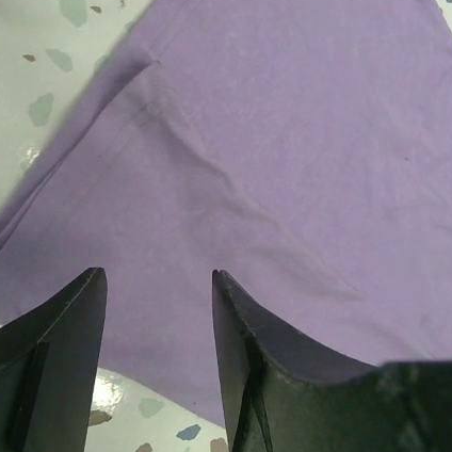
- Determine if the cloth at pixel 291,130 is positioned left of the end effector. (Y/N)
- N
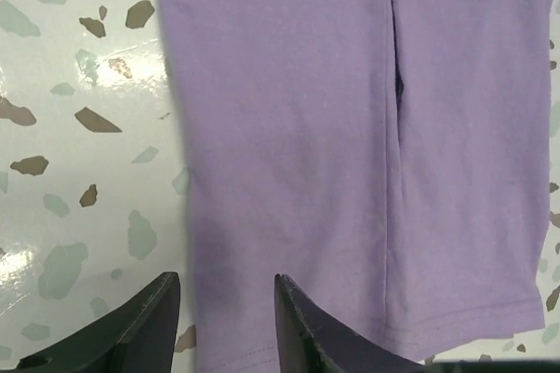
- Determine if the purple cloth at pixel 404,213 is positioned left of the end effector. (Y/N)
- N
